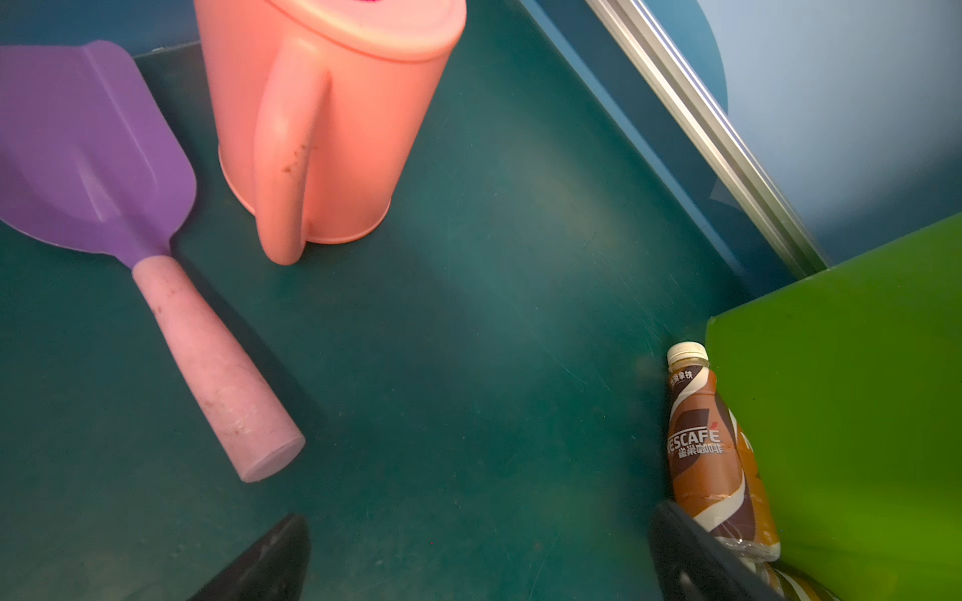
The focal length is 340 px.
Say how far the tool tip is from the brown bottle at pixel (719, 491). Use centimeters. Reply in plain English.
The gap between the jaw tips and the brown bottle at pixel (719, 491) is about 22.6 cm.

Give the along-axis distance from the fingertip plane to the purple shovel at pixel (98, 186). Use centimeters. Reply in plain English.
The fingertips would draw level with the purple shovel at pixel (98, 186) after a forward move of 10.3 cm.

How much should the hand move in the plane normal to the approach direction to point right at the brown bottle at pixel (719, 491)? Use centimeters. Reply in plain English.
In the tool frame, pointing the fingers straight at the brown bottle at pixel (719, 491) calls for a shift of 17.2 cm right and 10.9 cm down.

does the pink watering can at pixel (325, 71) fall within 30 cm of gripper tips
Yes

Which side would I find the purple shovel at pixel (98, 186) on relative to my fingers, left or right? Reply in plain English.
Relative to the gripper, the purple shovel at pixel (98, 186) is on the left.

